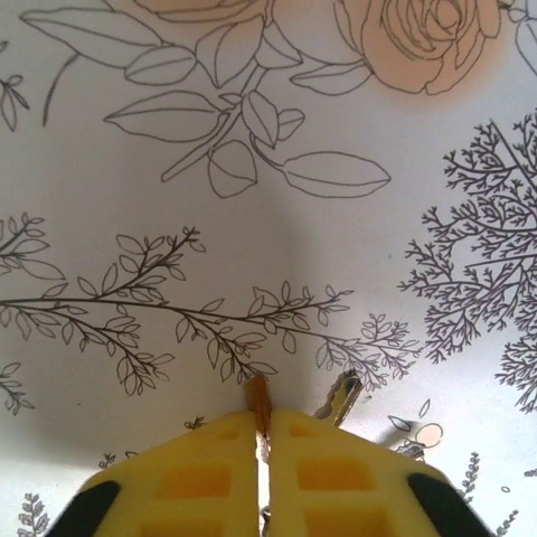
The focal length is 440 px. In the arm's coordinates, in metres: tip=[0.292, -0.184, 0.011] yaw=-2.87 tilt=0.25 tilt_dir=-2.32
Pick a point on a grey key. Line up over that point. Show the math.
Grey key: at (340, 398)
Going straight down, the gripper lands at: (262, 427)
Offset right in the image ≈ 0.018 m
Offset up in the image ≈ 0.005 m
Image right, in the arm's axes = (cos(yaw), sin(yaw)) = (cos(-2.87), sin(-2.87)) = (-0.963, -0.268)
Image up, in the arm's axes = (-sin(yaw), cos(yaw)) = (0.268, -0.963)
Move = offset right × image right + offset up × image up = 0.018 × (-0.963, -0.268) + 0.005 × (0.268, -0.963) = (-0.016, -0.010) m
Target = tip + move = (0.292, -0.184) + (-0.016, -0.010) = (0.276, -0.194) m
Length of the move = √((-0.016)² + (-0.010)²) = 0.019 m
Lined up before moving (within 0.02 m)? 0.019 < 0.02, so yes
